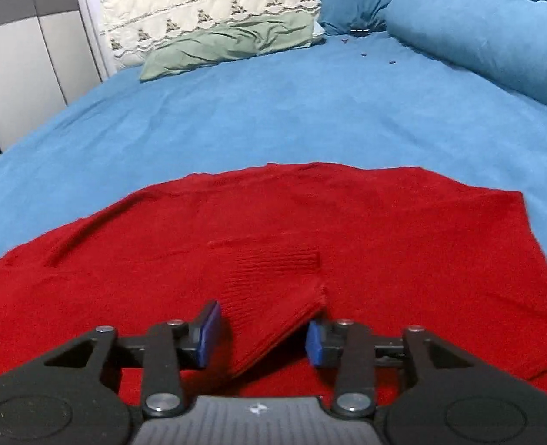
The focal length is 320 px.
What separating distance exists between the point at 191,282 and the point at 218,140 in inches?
10.53

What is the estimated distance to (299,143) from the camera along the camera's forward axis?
0.331 metres

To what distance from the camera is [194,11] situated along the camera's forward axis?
112.5 cm

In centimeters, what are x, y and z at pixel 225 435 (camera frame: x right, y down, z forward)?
(-0.8, 3.7, 4.7)

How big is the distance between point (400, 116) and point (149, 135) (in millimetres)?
376

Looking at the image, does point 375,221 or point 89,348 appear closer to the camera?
point 89,348

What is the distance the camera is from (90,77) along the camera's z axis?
4.005ft

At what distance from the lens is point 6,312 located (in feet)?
0.512

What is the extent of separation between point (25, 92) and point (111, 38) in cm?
55.1

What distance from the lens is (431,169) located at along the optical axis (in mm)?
240

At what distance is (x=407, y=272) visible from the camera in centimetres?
14.6

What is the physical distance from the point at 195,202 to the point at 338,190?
11.7 centimetres

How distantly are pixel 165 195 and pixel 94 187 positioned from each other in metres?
0.138

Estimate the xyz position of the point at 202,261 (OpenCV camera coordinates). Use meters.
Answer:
(-0.037, 0.020, 0.164)

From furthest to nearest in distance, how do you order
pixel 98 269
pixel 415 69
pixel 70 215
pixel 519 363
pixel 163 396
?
pixel 415 69, pixel 70 215, pixel 98 269, pixel 519 363, pixel 163 396

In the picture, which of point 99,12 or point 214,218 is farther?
point 99,12

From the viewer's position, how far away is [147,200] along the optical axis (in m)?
0.287

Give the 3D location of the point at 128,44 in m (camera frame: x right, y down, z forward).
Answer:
(-0.648, -0.828, 1.209)

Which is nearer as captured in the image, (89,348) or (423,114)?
(89,348)

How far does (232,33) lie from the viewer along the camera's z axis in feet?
3.050

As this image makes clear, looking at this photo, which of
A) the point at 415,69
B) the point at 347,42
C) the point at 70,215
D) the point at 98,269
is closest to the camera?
the point at 98,269

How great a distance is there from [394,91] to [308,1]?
92.3 centimetres

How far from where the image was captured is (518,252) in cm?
14.7
